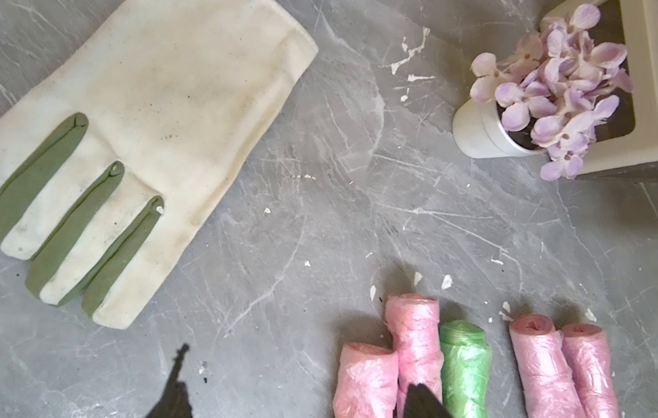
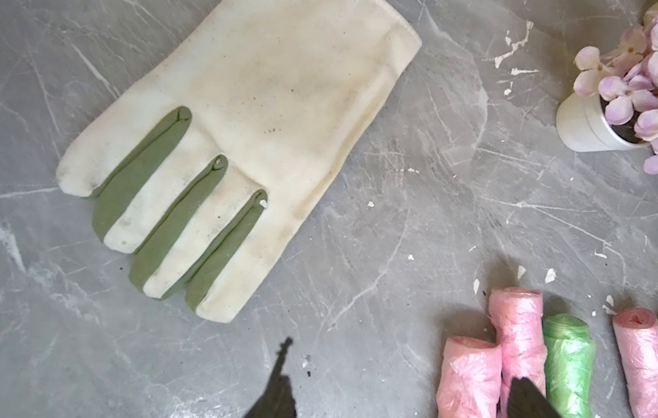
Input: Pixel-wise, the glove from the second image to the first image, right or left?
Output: left
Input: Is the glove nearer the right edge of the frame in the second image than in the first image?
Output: yes
